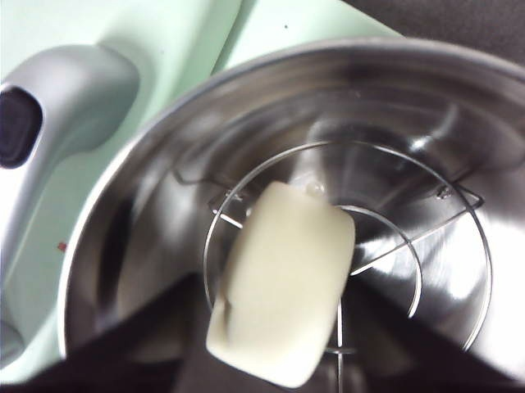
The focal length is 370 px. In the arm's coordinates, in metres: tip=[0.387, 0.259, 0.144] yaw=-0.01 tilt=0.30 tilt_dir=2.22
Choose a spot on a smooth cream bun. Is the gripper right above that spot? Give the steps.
Smooth cream bun: pixel (283, 279)
Going straight down, the gripper lands at: (272, 284)
Error right in the image ≈ 0.007 m
Error up in the image ≈ 0.008 m
Image right, in the arm's axes = (cos(yaw), sin(yaw)) = (cos(-0.01), sin(-0.01)) = (1.000, -0.010)
Image up, in the arm's axes = (-sin(yaw), cos(yaw)) = (0.010, 1.000)
Move = error right * image right + error up * image up = 0.007 * (1.000, -0.010) + 0.008 * (0.010, 1.000) = (0.007, 0.008) m
Goal = tip + move = (0.387, 0.259) + (0.007, 0.008) = (0.394, 0.267) m
Distance to move = sqrt(0.007^2 + 0.008^2) = 0.011 m
Lined up (within 0.02 m)? 0.011 < 0.02, so yes
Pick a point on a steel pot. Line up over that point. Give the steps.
Steel pot: pixel (148, 188)
Going straight down, the gripper lands at: (272, 284)
Error right in the image ≈ -0.031 m
Error up in the image ≈ 0.033 m
Image right, in the arm's axes = (cos(yaw), sin(yaw)) = (cos(-0.01), sin(-0.01)) = (1.000, -0.010)
Image up, in the arm's axes = (-sin(yaw), cos(yaw)) = (0.010, 1.000)
Move = error right * image right + error up * image up = -0.031 * (1.000, -0.010) + 0.033 * (0.010, 1.000) = (-0.031, 0.033) m
Goal = tip + move = (0.387, 0.259) + (-0.031, 0.033) = (0.356, 0.292) m
Distance to move = sqrt((-0.031)^2 + 0.033^2) = 0.045 m
Lined up already (within 0.02 m)? 0.045 >= 0.02, so no
